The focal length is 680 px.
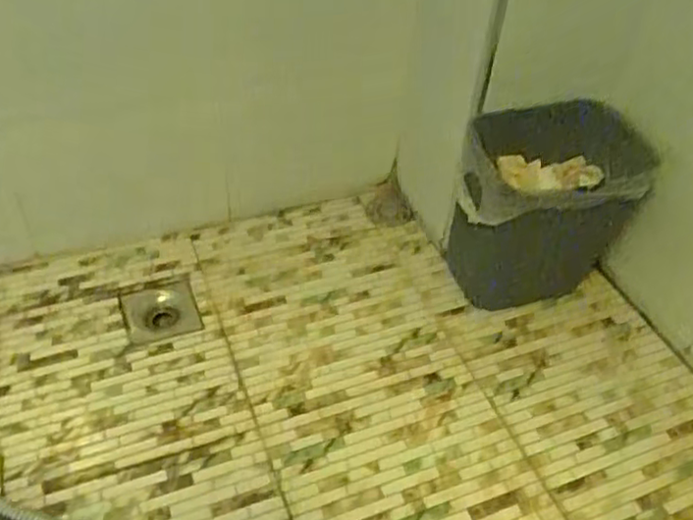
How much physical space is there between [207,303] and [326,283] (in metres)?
0.182

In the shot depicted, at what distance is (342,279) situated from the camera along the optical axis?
1059mm

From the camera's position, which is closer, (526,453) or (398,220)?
(526,453)

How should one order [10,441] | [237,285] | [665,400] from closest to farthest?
[10,441]
[665,400]
[237,285]

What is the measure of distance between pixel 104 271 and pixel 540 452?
2.271 feet

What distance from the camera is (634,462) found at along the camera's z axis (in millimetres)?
855

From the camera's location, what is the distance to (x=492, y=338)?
0.985 meters

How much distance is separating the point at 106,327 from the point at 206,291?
0.495 ft

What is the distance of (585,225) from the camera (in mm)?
959

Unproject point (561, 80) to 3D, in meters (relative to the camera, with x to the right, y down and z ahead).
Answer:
(0.324, -0.270, 1.025)

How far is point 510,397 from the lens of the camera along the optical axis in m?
0.918

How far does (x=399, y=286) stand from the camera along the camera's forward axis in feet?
3.443

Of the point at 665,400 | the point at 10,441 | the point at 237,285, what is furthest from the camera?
the point at 237,285

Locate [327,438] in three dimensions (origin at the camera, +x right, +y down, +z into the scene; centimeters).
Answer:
(-2.4, 22.5, 85.8)

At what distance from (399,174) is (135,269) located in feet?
1.543

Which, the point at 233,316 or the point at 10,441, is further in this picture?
the point at 233,316

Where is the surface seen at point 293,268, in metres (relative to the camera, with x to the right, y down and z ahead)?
(-0.082, 0.013, 1.063)

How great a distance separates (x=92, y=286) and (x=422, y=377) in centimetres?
51.4

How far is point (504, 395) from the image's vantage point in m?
0.919

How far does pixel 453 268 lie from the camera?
1067 mm

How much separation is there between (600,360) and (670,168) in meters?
0.349

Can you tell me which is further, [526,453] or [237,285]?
[237,285]

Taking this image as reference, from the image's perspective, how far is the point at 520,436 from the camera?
0.876 meters
